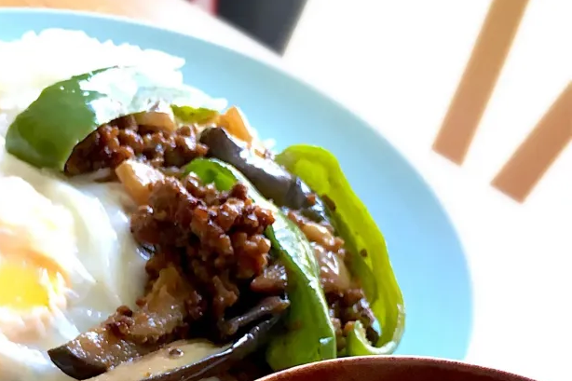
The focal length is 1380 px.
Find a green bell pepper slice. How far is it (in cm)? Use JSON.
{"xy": [299, 278], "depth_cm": 35.6}
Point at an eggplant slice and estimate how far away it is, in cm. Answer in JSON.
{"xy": [160, 375], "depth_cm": 33.5}
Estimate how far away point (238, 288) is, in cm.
35.3
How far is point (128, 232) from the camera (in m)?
0.368
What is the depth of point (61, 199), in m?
0.367
